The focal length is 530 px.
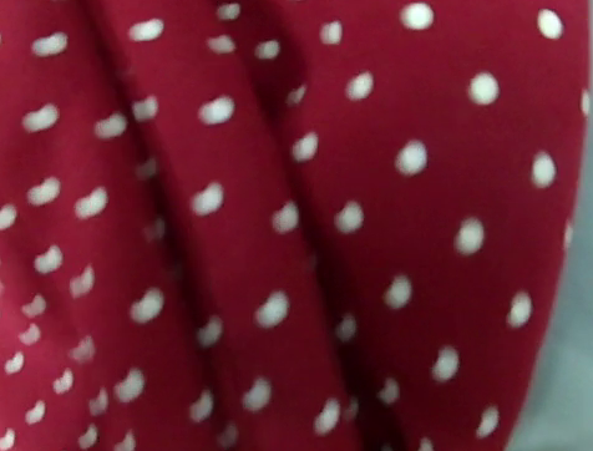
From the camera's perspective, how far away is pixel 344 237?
87mm

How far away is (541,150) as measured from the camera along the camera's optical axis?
0.239 feet

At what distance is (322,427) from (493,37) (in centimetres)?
6.9

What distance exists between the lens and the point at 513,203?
0.076 metres

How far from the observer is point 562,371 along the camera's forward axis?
3.16 inches

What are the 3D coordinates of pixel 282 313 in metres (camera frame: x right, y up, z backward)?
(-0.002, -0.014, -0.086)

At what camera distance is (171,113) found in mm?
84

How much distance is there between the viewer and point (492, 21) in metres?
0.072

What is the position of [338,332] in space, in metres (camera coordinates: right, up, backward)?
(0.007, -0.018, -0.090)

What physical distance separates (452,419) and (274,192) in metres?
0.049

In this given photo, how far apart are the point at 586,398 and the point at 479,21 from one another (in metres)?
0.066

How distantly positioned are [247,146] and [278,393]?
4.1 cm

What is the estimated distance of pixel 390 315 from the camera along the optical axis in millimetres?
86

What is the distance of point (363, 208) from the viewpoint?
85 mm

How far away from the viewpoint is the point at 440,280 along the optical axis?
0.082 m

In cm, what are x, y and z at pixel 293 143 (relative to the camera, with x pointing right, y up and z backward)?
(0.0, 1.4, -8.8)

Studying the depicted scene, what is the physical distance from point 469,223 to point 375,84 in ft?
0.086
